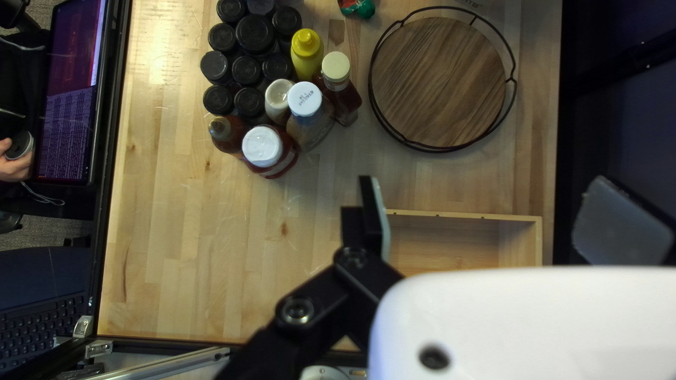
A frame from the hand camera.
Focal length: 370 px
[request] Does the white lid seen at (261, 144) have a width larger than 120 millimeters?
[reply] No.
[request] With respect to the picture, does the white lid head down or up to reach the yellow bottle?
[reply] Up.
